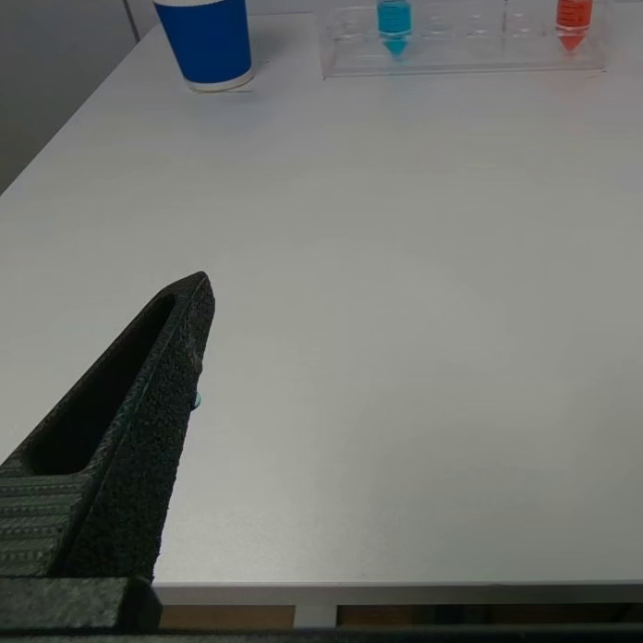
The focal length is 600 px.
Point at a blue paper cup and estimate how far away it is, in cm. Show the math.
Position in the image: (216, 20)
Edges: (168, 36), (248, 28)
Size in pixels = √((248 − 168)² + (36 − 28)²) = 80 px
Physical size ≈ 6.3 cm
Depth = focal length × physical size / size in pixels = 600 × 6.3 / 80 = 47.2 cm
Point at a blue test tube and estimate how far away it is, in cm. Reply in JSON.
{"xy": [389, 18], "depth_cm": 49.5}
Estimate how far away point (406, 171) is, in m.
0.39
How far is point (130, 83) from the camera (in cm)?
51.9
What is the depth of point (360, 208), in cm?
36.3
